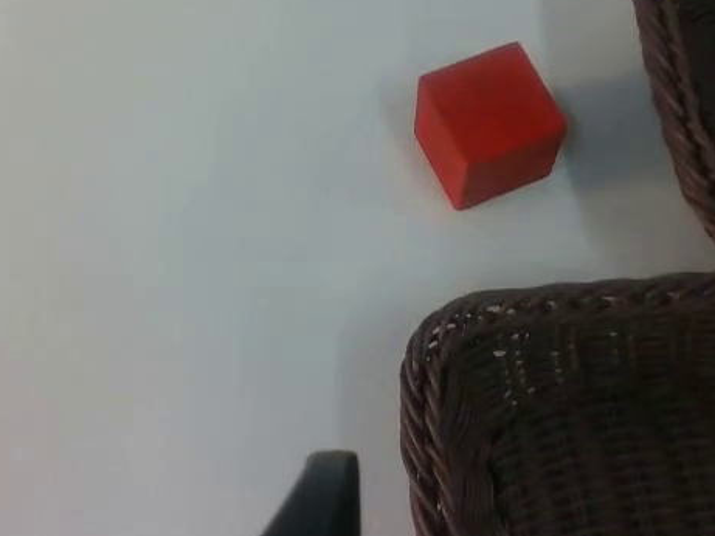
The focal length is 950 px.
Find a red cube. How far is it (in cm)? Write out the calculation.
Position in the image: (487, 121)
Edges: (423, 150), (554, 98)
Size in the image = √((554 - 423)² + (150 - 98)²) = 141 px
Actual size ≈ 6.6 cm
Distance from the camera = focal length · actual size / size in the image = 950 · 6.6 / 141 = 44.5 cm
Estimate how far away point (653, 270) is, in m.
0.432
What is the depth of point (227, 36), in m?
0.479
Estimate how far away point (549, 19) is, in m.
0.489
